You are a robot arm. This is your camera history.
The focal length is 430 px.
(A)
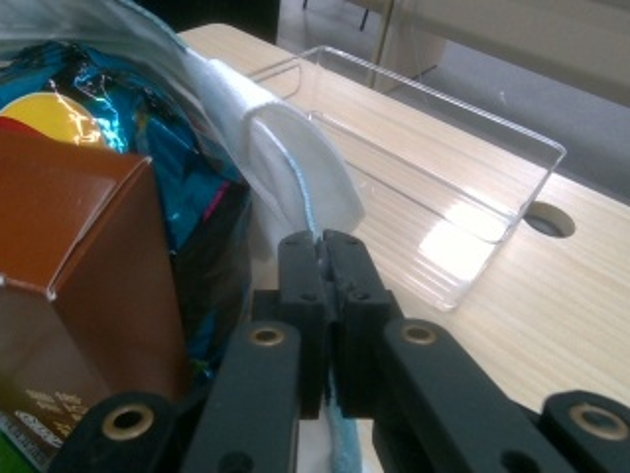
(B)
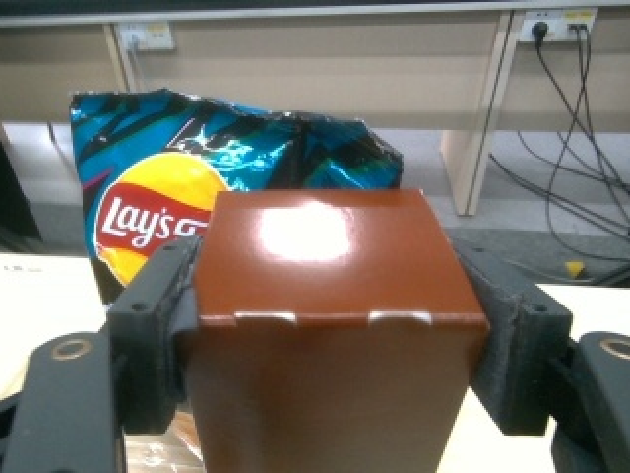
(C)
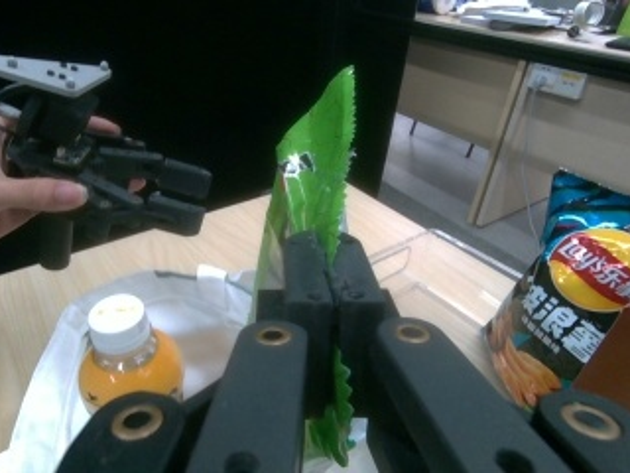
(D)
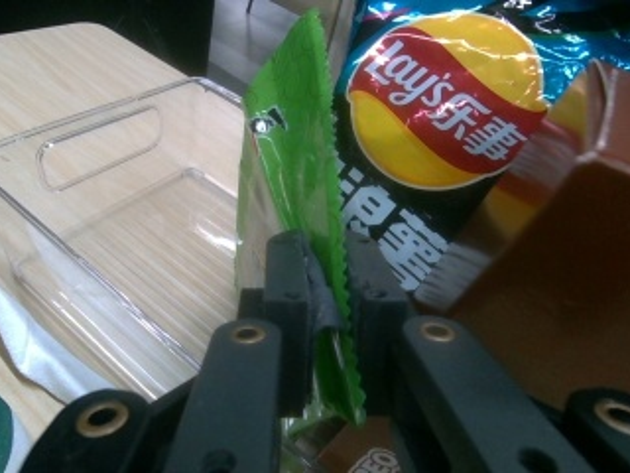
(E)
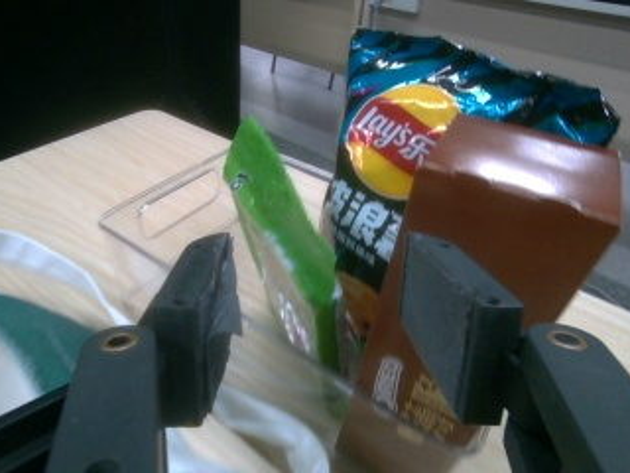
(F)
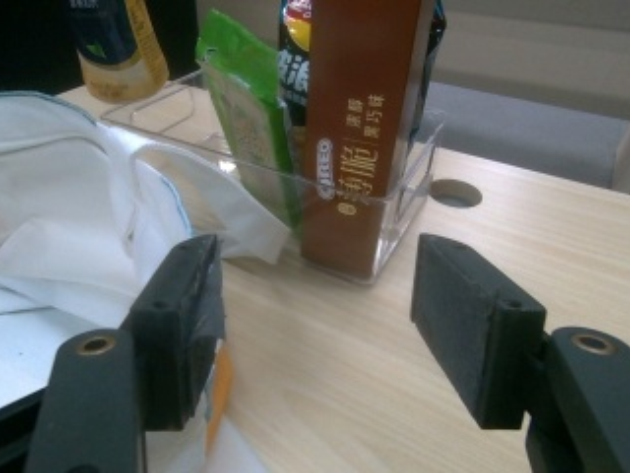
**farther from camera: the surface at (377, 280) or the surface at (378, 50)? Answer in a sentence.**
The surface at (377, 280) lies farther out.

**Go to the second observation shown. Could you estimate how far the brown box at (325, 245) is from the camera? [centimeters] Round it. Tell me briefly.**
9cm or so.

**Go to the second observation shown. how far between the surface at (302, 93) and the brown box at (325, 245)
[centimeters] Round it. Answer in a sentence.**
It comes to 136cm.

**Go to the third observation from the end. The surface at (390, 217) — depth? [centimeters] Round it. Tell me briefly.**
Approximately 15cm.

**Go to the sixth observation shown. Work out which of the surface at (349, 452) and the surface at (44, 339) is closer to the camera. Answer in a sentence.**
The surface at (349, 452) is nearer.

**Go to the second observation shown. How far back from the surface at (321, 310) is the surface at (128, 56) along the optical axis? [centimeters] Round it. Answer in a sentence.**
I'd say 124cm.

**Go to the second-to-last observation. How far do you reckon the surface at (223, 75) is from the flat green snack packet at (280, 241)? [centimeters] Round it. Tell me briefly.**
Approximately 130cm.

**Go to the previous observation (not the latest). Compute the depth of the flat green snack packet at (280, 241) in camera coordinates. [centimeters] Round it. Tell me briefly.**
About 19cm.

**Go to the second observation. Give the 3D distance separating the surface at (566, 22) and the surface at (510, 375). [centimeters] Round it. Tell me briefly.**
Somewhere around 139cm.

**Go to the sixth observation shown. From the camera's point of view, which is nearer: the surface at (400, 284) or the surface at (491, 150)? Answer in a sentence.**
The surface at (400, 284) is nearer.

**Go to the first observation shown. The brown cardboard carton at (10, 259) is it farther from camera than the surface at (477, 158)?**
no

